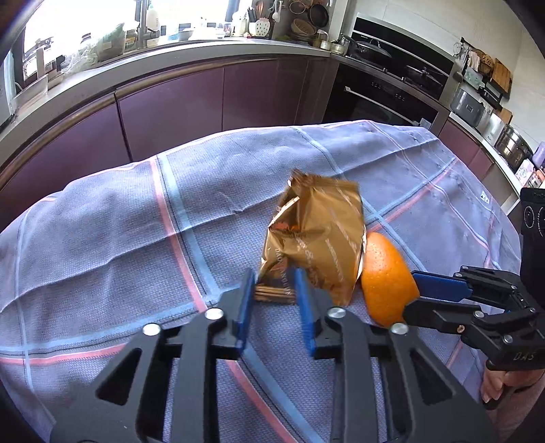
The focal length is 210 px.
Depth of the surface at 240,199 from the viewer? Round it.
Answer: About 16 centimeters
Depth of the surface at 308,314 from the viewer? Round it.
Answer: About 8 centimeters
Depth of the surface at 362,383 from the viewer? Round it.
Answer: About 4 centimeters
